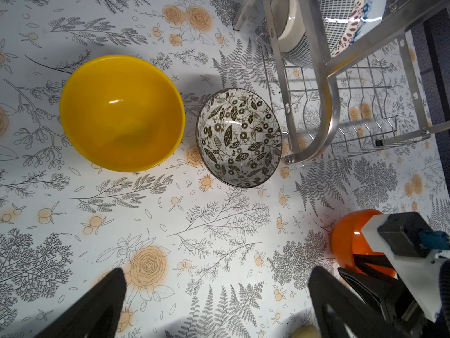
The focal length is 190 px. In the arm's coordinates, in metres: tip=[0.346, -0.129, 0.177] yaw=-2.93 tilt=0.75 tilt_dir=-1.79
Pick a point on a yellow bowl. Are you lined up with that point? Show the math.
Yellow bowl: at (121, 114)
Spot straight below the gripper: (169, 235)
Error right in the image ≈ -0.065 m
Error up in the image ≈ 0.135 m
Image right, in the arm's axes = (cos(yaw), sin(yaw)) = (cos(-2.93), sin(-2.93)) = (-0.978, -0.210)
Image up, in the arm's axes = (-sin(yaw), cos(yaw)) = (0.210, -0.978)
Move = error right * image right + error up * image up = -0.065 * (-0.978, -0.210) + 0.135 * (0.210, -0.978) = (0.092, -0.118) m
Target = tip + move = (0.346, -0.129) + (0.092, -0.118) = (0.438, -0.247) m
Length of the move = sqrt(0.092^2 + (-0.118)^2) = 0.150 m
Lined up (within 0.02 m)? 0.150 >= 0.02, so no
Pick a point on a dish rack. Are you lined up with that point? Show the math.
Dish rack: at (328, 97)
Spot straight below the gripper: (169, 235)
Error right in the image ≈ 0.119 m
Error up in the image ≈ 0.127 m
Image right, in the arm's axes = (cos(yaw), sin(yaw)) = (cos(-2.93), sin(-2.93)) = (-0.978, -0.210)
Image up, in the arm's axes = (-sin(yaw), cos(yaw)) = (0.210, -0.978)
Move = error right * image right + error up * image up = 0.119 * (-0.978, -0.210) + 0.127 * (0.210, -0.978) = (-0.090, -0.149) m
Target = tip + move = (0.346, -0.129) + (-0.090, -0.149) = (0.256, -0.278) m
Length of the move = sqrt((-0.090)^2 + (-0.149)^2) = 0.174 m
Lined up (within 0.02 m)? 0.174 >= 0.02, so no
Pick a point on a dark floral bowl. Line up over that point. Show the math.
Dark floral bowl: at (237, 137)
Spot straight below the gripper: (169, 235)
Error right in the image ≈ 0.092 m
Error up in the image ≈ 0.130 m
Image right, in the arm's axes = (cos(yaw), sin(yaw)) = (cos(-2.93), sin(-2.93)) = (-0.978, -0.210)
Image up, in the arm's axes = (-sin(yaw), cos(yaw)) = (0.210, -0.978)
Move = error right * image right + error up * image up = 0.092 * (-0.978, -0.210) + 0.130 * (0.210, -0.978) = (-0.063, -0.146) m
Target = tip + move = (0.346, -0.129) + (-0.063, -0.146) = (0.283, -0.275) m
Length of the move = sqrt((-0.063)^2 + (-0.146)^2) = 0.159 m
Lined up already (within 0.02 m)? 0.159 >= 0.02, so no
